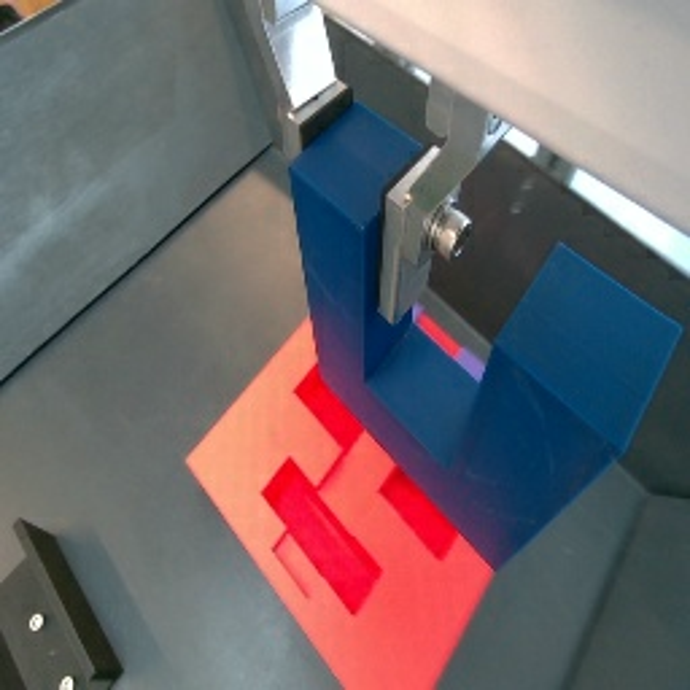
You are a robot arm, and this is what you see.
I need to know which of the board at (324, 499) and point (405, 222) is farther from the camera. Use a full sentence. Looking at the board at (324, 499) and point (405, 222), the one further back is the board at (324, 499).
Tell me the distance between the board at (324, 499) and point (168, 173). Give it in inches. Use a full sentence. The estimated distance from point (168, 173) to the board at (324, 499) is 14.1 in.
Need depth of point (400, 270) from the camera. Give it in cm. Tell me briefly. The camera is separated from point (400, 270) by 12.8 cm.
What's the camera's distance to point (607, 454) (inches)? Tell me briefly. The camera is separated from point (607, 454) by 3.6 in.
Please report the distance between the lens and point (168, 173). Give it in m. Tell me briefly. The distance between the lens and point (168, 173) is 0.513 m.
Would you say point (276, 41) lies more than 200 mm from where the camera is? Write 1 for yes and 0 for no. 0
